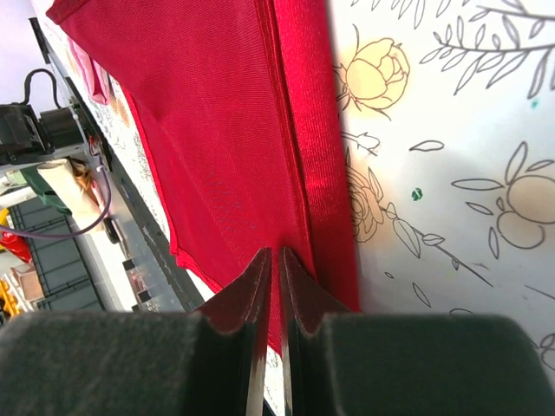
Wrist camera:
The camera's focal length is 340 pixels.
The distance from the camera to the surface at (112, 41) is 8.4 inches.
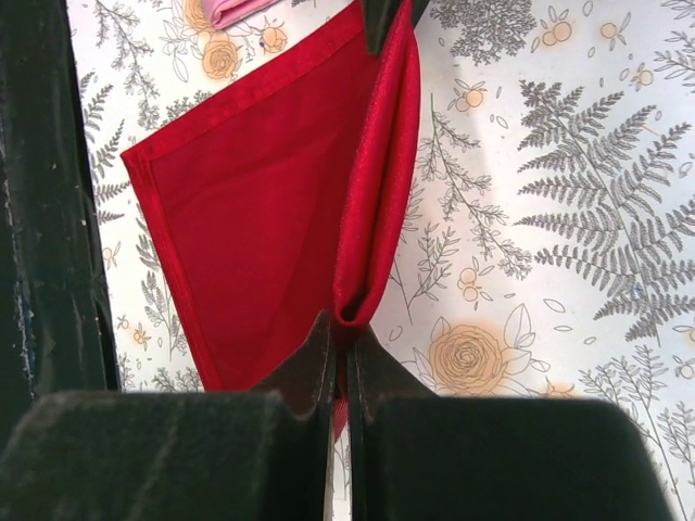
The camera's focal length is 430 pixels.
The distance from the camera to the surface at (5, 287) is 12.6 inches.
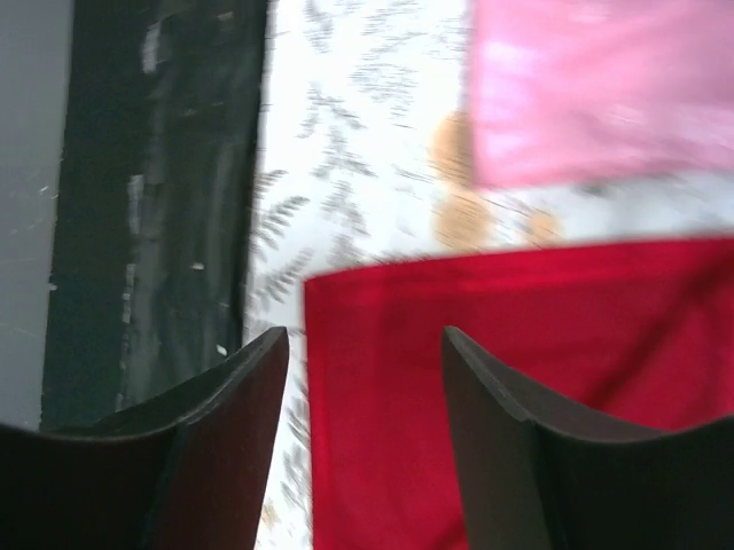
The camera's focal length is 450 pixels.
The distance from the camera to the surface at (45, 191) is 10.9 inches.
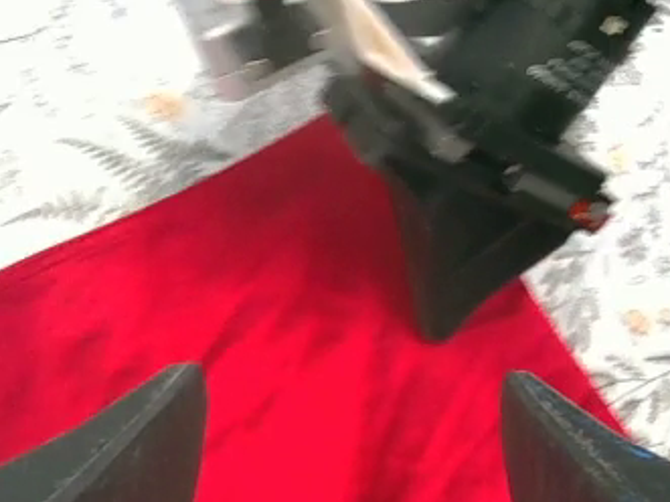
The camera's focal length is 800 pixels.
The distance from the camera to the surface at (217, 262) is 13.0 inches.
